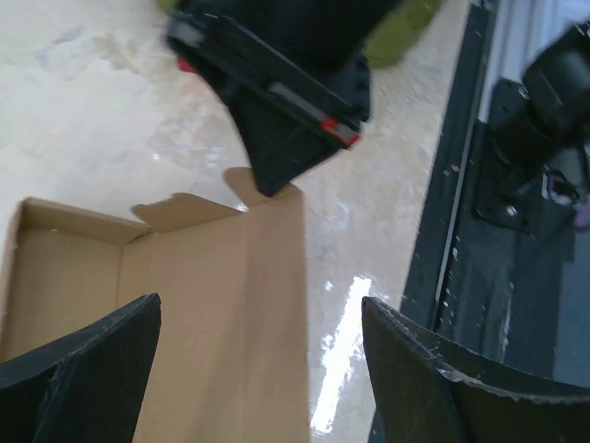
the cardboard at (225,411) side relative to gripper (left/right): left
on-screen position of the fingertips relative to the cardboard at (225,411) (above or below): above
